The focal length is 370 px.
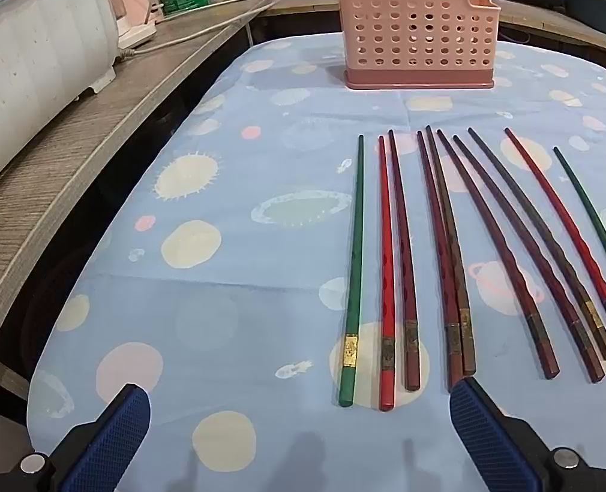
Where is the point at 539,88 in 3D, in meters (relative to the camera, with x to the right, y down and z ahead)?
(0.306, -0.211, 0.376)

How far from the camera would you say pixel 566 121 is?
12.60 inches

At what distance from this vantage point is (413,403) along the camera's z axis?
0.559ft

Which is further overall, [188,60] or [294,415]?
[188,60]

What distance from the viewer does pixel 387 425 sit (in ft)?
0.541

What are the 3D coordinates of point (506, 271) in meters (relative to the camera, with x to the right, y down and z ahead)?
(0.132, 0.014, 0.213)

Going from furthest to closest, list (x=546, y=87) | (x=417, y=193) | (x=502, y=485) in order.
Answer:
(x=546, y=87)
(x=417, y=193)
(x=502, y=485)

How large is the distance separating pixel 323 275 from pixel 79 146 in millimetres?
251

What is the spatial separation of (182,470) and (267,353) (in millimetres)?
82

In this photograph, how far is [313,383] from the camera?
0.611ft

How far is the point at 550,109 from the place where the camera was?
1.110ft

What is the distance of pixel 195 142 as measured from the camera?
367mm

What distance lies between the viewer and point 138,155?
1.970 feet

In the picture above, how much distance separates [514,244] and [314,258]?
140 mm

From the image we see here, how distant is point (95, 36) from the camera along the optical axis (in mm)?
328

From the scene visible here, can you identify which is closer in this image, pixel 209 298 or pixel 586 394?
pixel 586 394

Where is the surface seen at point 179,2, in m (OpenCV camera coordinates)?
(-0.273, -0.558, 0.667)

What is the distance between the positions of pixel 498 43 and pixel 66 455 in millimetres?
711

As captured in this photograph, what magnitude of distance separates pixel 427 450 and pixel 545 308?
0.116m

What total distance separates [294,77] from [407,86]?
14.5 cm

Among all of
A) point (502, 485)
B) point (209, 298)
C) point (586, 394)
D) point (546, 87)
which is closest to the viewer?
point (502, 485)

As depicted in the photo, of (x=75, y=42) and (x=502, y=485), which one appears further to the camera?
(x=75, y=42)

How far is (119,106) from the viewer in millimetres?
329
